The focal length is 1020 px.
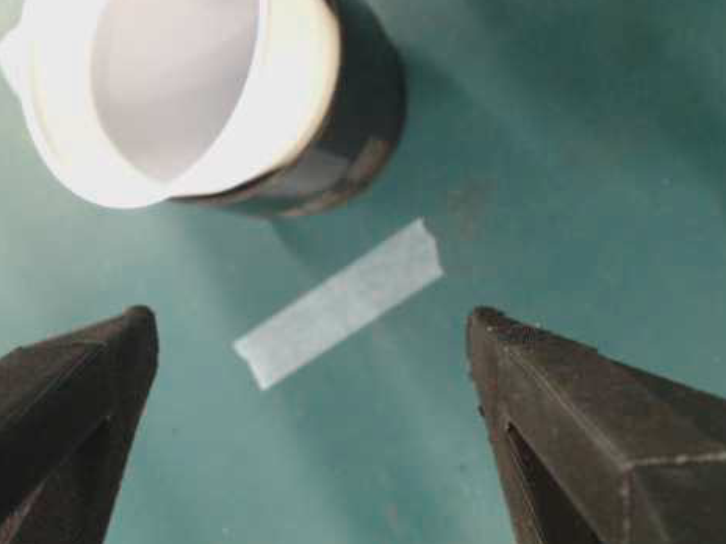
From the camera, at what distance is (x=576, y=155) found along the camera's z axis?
0.30m

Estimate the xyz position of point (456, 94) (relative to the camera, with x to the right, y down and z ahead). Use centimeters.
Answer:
(2.8, -5.3, 30.9)

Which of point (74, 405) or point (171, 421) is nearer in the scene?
point (74, 405)

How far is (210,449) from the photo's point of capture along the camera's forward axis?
32.8cm

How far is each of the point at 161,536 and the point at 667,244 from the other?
0.605 ft

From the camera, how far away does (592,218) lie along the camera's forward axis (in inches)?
11.70

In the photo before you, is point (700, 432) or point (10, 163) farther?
point (10, 163)

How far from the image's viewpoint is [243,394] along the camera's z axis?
32.5cm

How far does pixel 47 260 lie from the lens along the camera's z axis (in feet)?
1.14

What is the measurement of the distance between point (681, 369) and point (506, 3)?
118mm

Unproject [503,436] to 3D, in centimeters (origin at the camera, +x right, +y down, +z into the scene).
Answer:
(1.8, 2.2, 13.5)

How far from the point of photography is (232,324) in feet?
1.07

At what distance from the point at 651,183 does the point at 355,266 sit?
90 millimetres

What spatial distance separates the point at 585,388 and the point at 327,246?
0.692 ft

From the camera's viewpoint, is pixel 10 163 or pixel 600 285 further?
pixel 10 163

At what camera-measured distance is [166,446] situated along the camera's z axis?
0.33 meters

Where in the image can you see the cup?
[174,50]

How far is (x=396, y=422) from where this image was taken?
310 millimetres
